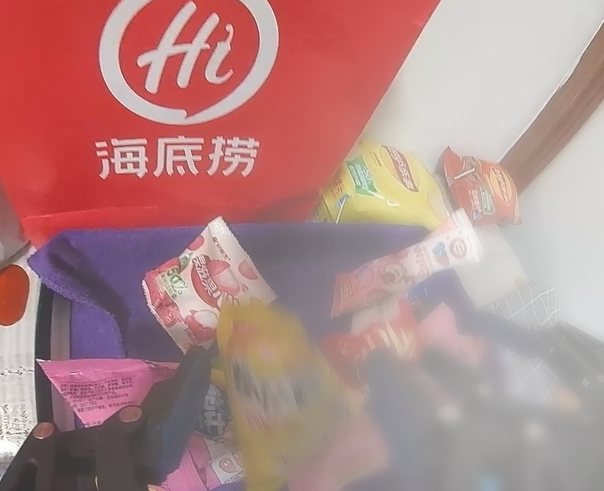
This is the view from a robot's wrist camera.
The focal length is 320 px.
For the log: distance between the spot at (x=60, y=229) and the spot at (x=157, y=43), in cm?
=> 13.6
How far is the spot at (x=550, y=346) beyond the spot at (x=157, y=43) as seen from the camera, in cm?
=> 3.7
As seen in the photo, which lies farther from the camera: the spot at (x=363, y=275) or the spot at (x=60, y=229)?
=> spot at (x=363, y=275)
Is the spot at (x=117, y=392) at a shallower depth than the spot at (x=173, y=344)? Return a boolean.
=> true
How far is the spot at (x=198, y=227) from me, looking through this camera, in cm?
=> 20.6
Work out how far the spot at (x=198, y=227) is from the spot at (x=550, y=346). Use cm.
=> 24.6
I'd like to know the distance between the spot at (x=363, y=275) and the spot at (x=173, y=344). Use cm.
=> 14.1
